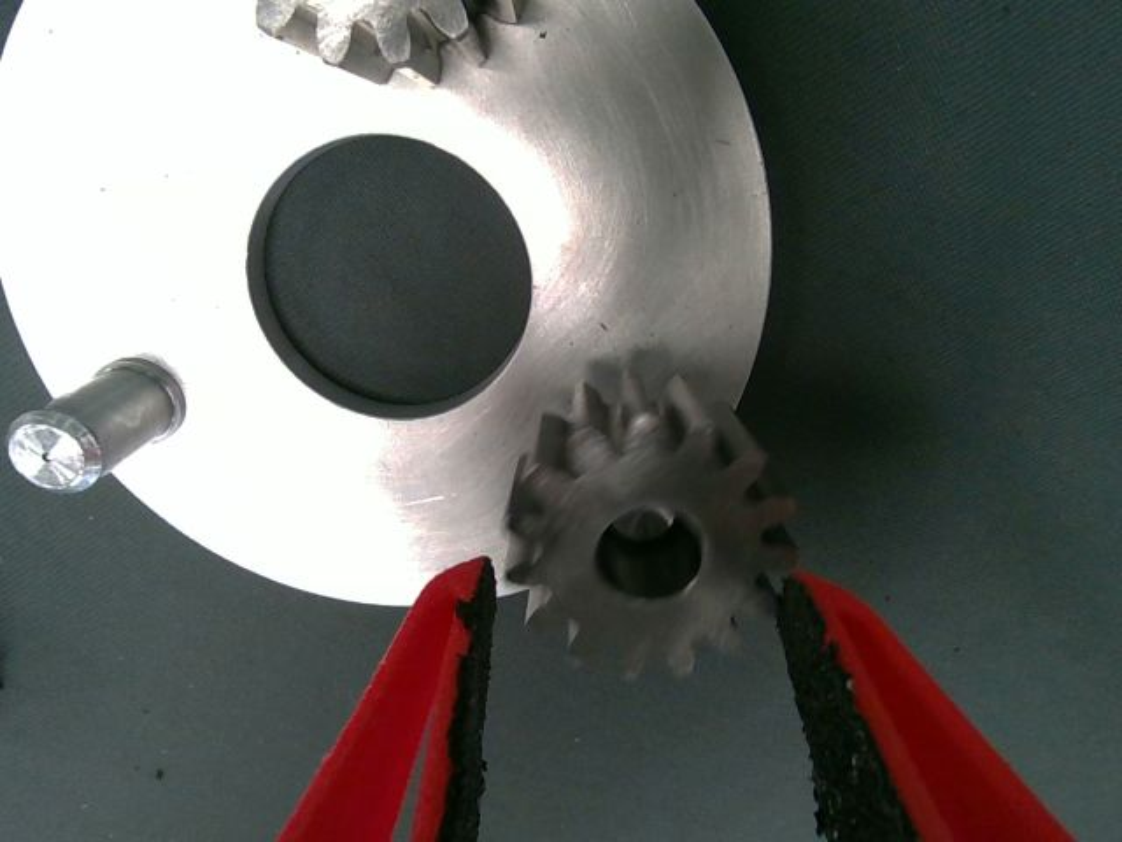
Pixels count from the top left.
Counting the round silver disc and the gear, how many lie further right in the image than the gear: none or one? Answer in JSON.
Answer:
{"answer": "none"}
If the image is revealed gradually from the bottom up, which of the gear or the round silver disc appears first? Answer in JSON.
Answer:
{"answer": "the gear"}
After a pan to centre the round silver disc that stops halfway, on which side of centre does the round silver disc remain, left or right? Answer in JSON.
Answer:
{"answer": "left"}
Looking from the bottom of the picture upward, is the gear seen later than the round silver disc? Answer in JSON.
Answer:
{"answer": "no"}
